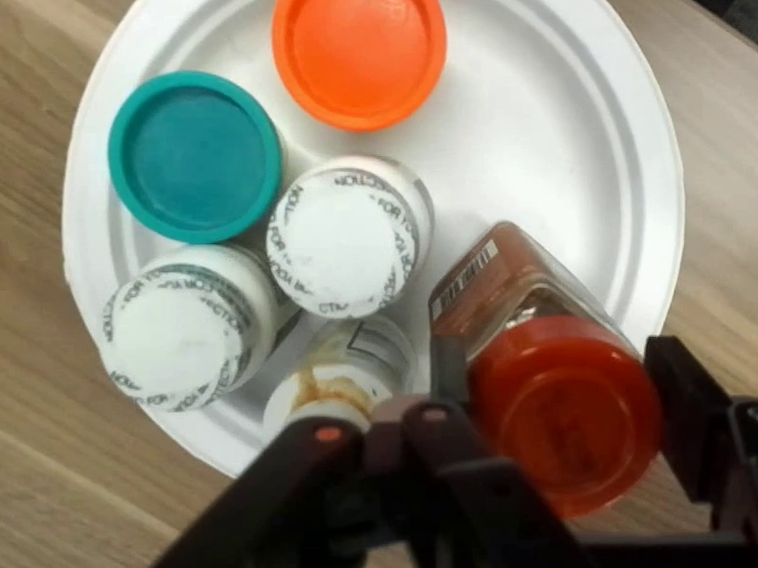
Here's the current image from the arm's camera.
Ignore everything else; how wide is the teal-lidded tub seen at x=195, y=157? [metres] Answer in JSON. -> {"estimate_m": 0.051}
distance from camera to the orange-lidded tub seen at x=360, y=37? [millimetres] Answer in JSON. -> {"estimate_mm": 200}
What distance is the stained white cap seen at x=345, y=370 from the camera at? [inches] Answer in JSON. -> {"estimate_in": 7.9}
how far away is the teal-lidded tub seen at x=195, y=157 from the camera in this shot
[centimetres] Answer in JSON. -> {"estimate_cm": 21.0}
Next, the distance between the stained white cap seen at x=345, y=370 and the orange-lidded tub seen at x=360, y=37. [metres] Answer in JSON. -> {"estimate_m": 0.095}
